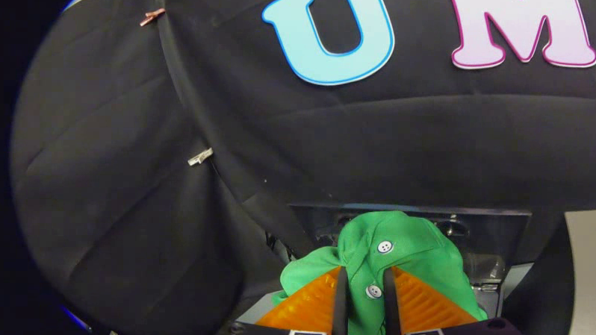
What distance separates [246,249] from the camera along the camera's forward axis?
117.2 cm

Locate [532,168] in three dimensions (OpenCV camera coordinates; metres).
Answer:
(0.604, 0.005, 0.421)

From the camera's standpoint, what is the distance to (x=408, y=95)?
51.1 cm

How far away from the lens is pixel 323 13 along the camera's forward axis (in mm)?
480

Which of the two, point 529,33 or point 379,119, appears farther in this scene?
point 379,119

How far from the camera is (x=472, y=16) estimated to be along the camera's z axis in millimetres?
313

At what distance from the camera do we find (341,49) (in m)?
0.521

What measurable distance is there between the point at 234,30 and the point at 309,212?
0.646 meters

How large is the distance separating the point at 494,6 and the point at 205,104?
0.989 meters

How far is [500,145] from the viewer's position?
449 millimetres

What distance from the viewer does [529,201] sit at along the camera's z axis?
47.5 centimetres

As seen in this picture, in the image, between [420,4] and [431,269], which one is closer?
[431,269]

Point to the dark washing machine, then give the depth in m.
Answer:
(493, 239), 0.250 m

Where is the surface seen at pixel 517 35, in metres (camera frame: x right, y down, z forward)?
(0.421, -0.331, 0.275)

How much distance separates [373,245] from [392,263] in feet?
0.064

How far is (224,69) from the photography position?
0.742 m

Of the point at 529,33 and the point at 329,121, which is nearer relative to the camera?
the point at 529,33

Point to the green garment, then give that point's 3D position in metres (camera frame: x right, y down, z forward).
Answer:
(407, 247), at (0.065, 0.058, 0.133)

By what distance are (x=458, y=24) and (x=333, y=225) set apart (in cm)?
52.8
